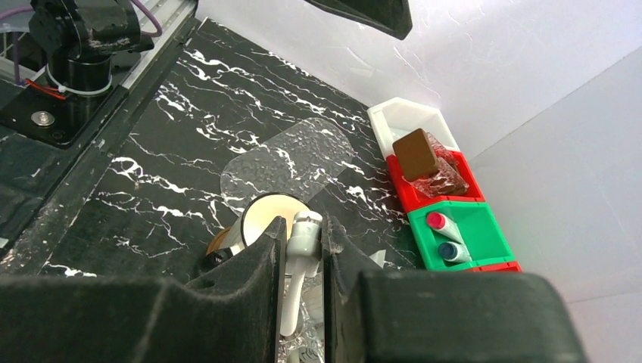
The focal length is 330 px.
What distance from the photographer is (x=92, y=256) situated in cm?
33.0

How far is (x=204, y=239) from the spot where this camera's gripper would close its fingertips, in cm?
28.8

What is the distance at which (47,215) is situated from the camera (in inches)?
12.94

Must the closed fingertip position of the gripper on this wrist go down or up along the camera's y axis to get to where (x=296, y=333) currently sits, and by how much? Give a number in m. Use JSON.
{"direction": "down", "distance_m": 0.115}

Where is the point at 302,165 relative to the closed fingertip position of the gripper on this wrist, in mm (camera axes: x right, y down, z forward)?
(-24, -49, 399)

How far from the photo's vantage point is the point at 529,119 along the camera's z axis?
2.484 ft

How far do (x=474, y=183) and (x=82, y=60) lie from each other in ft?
2.17

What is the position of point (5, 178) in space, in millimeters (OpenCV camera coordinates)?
(-318, -6, 327)

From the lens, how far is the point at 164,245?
0.37 m

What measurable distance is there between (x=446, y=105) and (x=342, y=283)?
757 mm

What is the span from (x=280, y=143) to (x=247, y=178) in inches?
3.97

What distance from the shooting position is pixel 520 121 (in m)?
0.76

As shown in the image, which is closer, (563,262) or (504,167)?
(563,262)

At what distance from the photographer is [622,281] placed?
0.51 m

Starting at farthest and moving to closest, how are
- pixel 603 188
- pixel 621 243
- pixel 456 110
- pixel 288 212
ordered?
pixel 456 110 > pixel 603 188 > pixel 621 243 > pixel 288 212

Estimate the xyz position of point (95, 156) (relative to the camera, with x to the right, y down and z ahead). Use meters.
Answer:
(-0.269, -0.033, 0.386)

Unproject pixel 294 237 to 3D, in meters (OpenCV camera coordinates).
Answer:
(-0.011, 0.022, 0.136)

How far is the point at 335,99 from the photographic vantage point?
0.70 meters

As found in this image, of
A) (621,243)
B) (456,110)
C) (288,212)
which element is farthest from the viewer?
(456,110)

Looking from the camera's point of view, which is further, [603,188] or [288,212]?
[603,188]

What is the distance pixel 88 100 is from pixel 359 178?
0.42 m

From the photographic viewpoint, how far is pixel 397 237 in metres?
0.58

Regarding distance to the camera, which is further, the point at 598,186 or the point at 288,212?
the point at 598,186

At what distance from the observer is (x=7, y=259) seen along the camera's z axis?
296 mm

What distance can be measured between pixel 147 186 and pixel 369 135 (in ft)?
1.47

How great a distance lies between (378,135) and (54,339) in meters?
0.66

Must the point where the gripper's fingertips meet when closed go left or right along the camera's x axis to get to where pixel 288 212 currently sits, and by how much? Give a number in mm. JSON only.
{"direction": "left", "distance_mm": 26}
